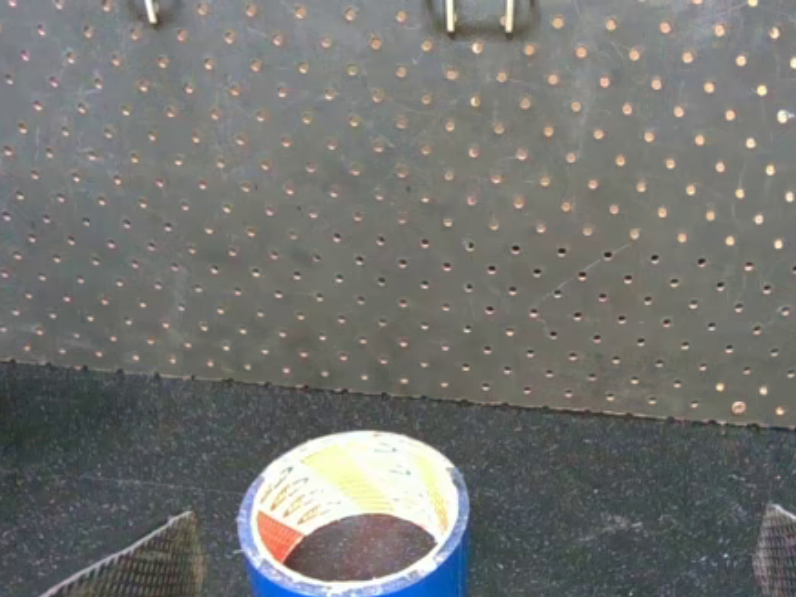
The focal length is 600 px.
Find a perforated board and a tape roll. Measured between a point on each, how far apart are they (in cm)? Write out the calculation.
Perforated board: pixel (685, 209), depth ≈ 31.4 cm
Tape roll: pixel (360, 473), depth ≈ 27.7 cm
Offset across the image ≈ 20.9 cm
Depth offset = 31.4 - 27.7 = 3.7 cm
Straight-line distance = √(offset across the image² + depth offset²) = √(20.9² + 3.7²) = 21.2 cm
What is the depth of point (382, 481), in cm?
28.0
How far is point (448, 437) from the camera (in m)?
0.35
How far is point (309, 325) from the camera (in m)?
0.37
